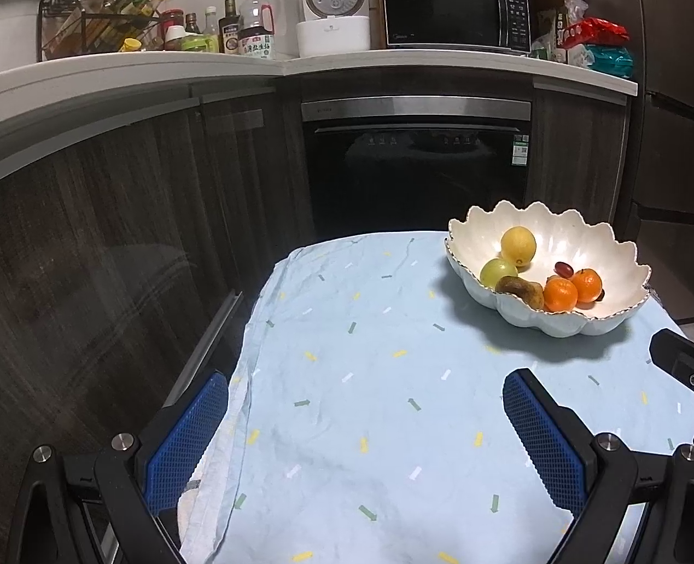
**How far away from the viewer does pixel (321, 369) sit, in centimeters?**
32.8 cm

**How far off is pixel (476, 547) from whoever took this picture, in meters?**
0.165 m

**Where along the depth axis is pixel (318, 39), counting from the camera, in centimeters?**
83.3 cm

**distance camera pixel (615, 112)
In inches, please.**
24.2 in

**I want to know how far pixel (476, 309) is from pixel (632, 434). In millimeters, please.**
237 mm

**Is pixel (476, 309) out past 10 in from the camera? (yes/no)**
yes

